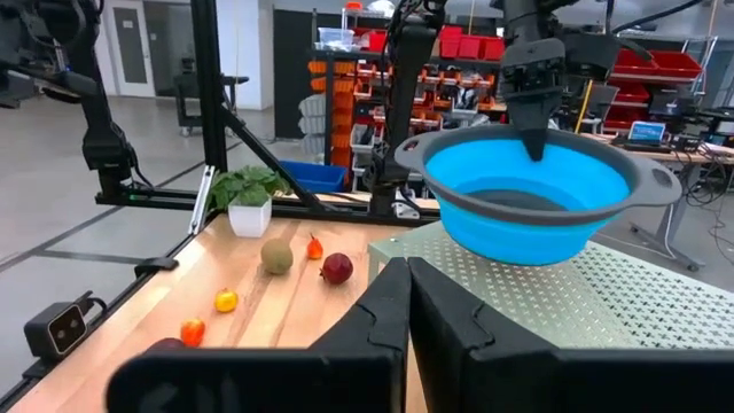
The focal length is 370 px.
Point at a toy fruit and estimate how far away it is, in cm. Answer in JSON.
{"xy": [337, 269], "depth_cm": 58.0}
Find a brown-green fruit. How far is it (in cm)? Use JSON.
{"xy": [276, 252], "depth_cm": 59.7}
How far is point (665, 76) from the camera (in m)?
4.483
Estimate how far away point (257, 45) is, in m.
5.032
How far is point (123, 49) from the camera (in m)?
5.369
